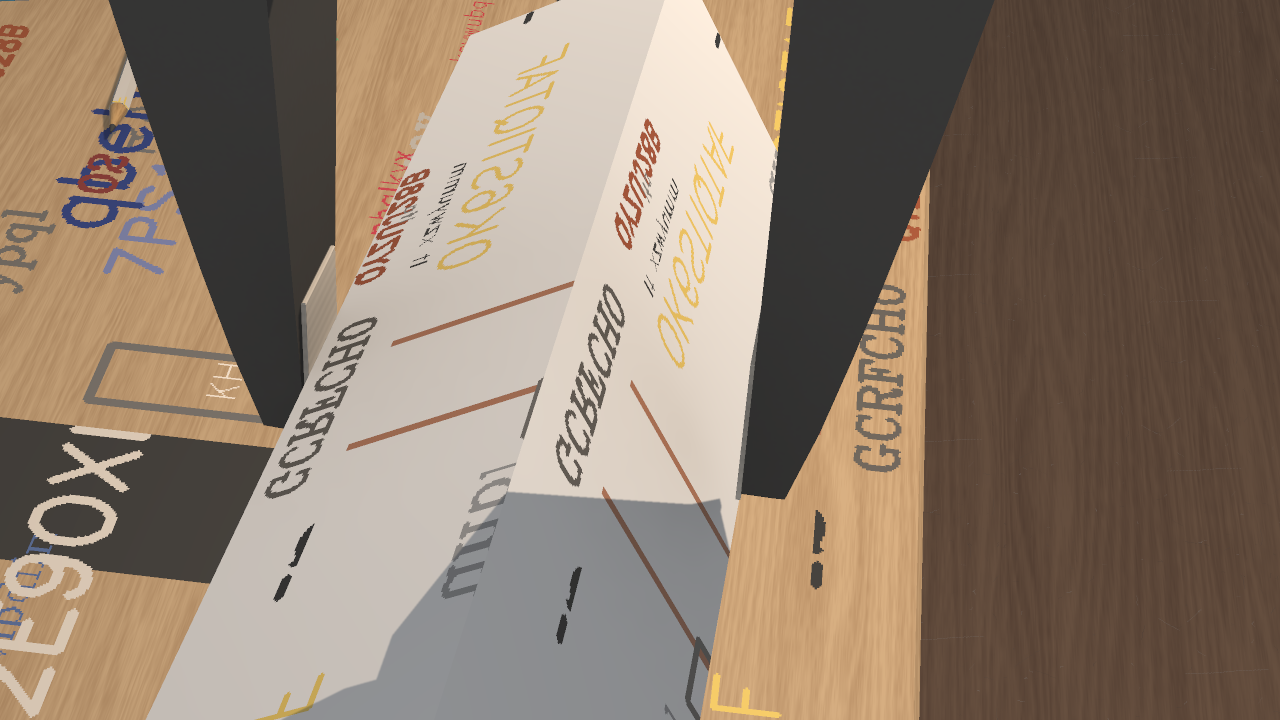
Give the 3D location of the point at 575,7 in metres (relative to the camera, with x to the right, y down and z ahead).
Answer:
(-0.010, -0.057, 0.344)

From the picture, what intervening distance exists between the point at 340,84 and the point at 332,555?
711 millimetres

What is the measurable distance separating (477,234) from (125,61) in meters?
0.673

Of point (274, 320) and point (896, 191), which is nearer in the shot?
point (896, 191)

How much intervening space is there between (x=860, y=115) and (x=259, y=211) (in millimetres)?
75

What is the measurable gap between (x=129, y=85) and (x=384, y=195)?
128 millimetres

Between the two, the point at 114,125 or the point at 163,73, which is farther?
the point at 114,125

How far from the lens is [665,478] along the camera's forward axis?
273mm

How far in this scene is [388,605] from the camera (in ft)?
0.731

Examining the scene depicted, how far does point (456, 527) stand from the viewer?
0.229 meters

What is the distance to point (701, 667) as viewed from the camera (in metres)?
0.266

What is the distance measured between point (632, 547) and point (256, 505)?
0.045 meters

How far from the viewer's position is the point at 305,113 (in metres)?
0.260

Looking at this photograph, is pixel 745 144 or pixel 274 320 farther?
pixel 745 144

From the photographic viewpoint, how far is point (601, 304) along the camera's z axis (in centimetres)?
27.0

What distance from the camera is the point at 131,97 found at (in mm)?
903

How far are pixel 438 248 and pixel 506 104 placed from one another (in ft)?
0.133

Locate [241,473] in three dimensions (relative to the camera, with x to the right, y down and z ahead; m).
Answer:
(-0.141, 0.040, 0.752)

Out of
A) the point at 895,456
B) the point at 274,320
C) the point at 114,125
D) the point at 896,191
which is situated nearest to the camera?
the point at 896,191

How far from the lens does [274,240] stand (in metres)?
0.261

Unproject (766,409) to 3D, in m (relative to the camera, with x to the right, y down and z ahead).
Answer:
(0.016, 0.006, 0.267)

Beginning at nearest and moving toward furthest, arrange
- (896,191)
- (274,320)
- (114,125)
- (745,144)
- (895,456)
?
(896,191)
(274,320)
(745,144)
(895,456)
(114,125)

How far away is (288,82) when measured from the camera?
251mm
